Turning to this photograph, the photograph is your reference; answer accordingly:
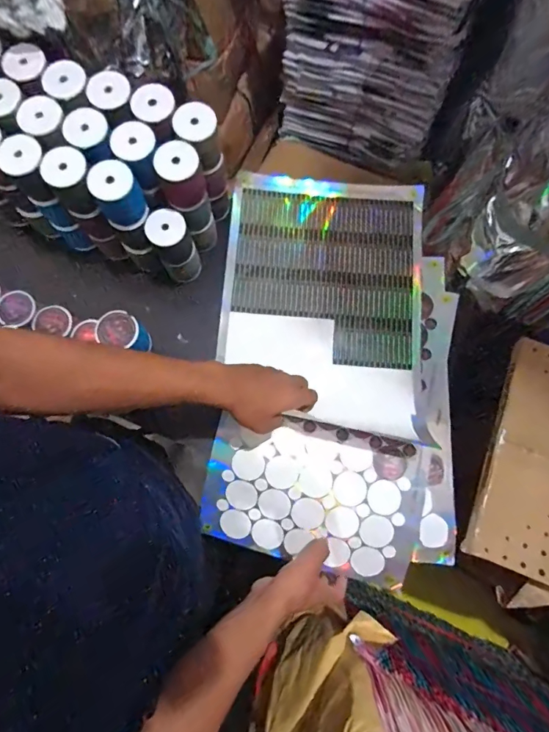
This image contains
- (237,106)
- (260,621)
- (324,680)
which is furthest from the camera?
(237,106)

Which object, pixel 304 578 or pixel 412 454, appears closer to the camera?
pixel 304 578

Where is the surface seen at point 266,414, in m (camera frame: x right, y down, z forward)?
(-0.010, 0.060, 0.502)

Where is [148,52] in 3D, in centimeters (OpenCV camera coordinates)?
(-20.9, -52.1, 68.8)

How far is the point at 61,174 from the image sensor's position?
0.512m

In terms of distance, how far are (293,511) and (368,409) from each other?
19.2cm

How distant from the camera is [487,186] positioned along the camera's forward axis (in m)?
0.639

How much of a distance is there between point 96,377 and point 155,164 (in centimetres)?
29.6

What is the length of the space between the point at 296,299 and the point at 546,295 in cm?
38.3

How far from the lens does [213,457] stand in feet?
2.051

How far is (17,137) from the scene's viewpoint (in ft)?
1.712

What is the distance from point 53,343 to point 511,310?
2.240 ft

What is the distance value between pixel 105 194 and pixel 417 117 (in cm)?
79.1

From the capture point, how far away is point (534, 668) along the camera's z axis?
1.055m

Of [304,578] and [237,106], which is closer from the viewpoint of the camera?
[304,578]

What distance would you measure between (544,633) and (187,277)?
4.380 feet

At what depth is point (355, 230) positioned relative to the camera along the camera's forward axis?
27.74 inches

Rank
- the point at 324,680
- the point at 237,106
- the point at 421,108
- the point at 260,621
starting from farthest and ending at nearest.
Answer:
the point at 237,106
the point at 421,108
the point at 324,680
the point at 260,621

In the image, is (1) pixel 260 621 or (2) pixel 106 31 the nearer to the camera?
(1) pixel 260 621

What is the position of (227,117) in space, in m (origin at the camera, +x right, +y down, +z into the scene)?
(-0.133, -0.697, 1.160)

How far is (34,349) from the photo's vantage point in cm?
33.9

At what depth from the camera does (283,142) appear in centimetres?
114.8

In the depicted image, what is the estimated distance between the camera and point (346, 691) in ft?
1.570
